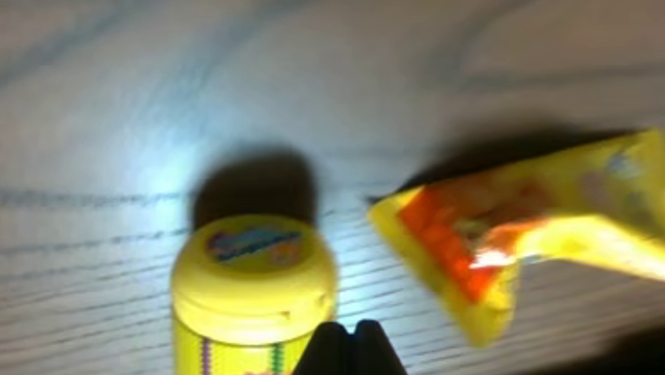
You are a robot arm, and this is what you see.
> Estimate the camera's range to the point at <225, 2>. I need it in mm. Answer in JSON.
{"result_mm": 193}
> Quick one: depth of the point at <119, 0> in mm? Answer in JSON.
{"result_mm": 189}
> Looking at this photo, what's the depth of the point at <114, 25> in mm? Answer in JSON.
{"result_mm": 192}
